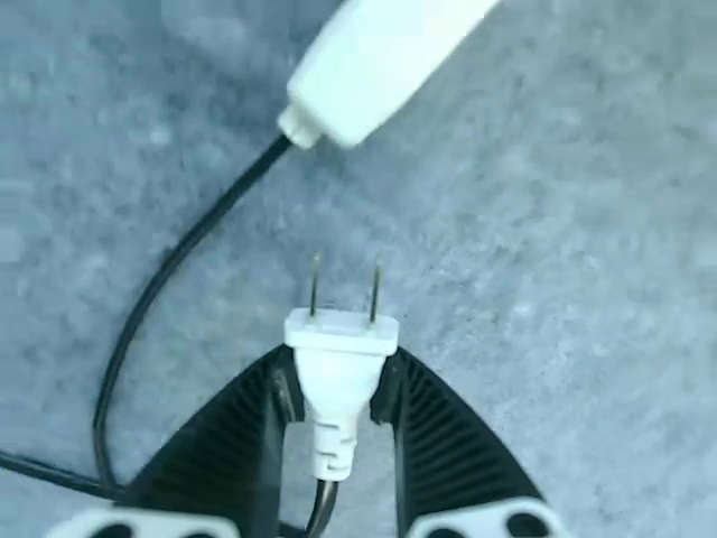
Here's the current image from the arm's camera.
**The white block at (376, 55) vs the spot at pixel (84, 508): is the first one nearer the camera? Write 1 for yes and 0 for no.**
1

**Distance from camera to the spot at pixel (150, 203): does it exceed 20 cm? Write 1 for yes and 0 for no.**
0

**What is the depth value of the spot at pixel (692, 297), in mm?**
about 148 mm

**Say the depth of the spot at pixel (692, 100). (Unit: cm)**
about 13.0 cm

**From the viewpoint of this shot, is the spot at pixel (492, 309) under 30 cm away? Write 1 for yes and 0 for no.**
1

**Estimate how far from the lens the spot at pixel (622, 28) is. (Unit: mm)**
about 124 mm

